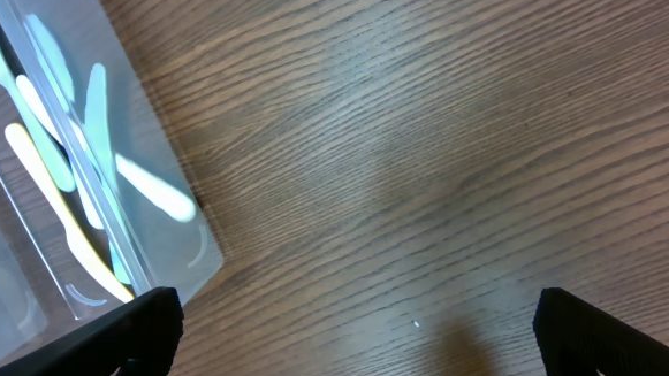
Would you say the white plastic utensil near (16, 135) is less than 0.7 metres from the gripper's fingertips?
1: Yes
2: No
1
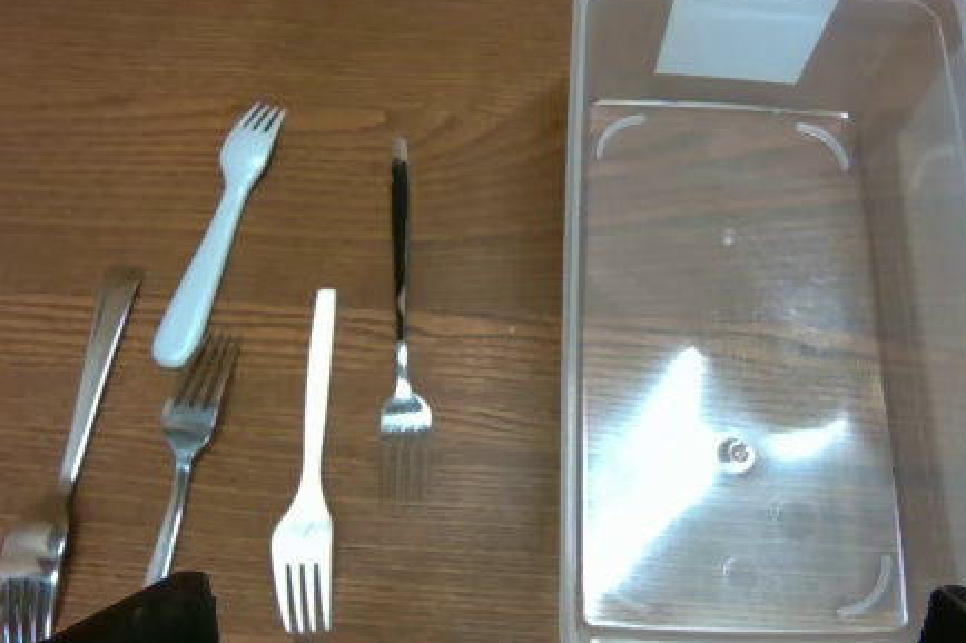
Would you say the white plastic utensil near (250, 141) is less than 0.17 metres from the gripper's fingertips?
1: No
2: Yes
1
